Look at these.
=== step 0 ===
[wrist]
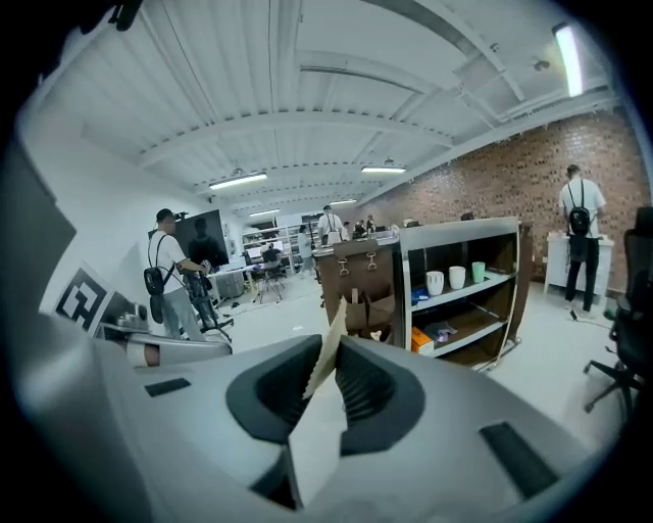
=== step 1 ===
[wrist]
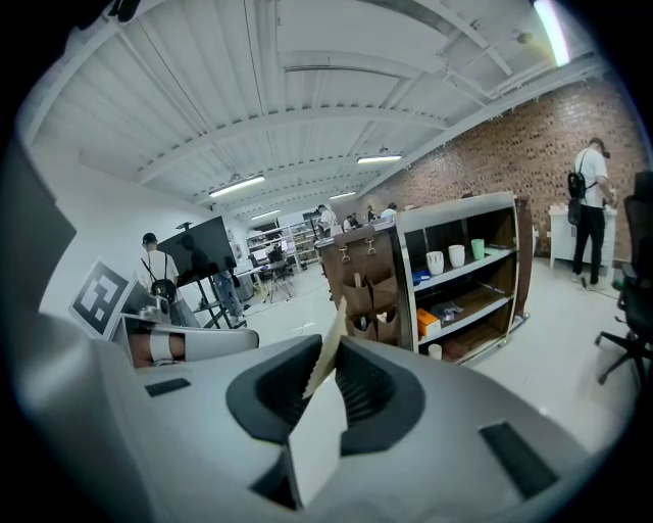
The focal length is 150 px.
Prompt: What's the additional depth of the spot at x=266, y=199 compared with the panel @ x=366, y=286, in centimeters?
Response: 355

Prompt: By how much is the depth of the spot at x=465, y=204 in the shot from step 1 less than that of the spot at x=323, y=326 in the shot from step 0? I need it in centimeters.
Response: 145

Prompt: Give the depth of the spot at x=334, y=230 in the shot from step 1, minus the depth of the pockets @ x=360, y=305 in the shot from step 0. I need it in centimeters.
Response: 163

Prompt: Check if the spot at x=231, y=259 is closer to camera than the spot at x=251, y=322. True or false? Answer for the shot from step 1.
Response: true

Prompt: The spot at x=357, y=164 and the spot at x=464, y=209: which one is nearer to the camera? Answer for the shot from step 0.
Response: spot at x=464, y=209

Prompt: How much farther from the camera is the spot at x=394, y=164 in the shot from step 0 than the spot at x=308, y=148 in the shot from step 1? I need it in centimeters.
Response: 54

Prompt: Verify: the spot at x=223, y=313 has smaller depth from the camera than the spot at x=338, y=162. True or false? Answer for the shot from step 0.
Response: true

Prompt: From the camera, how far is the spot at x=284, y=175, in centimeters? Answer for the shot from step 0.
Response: 322

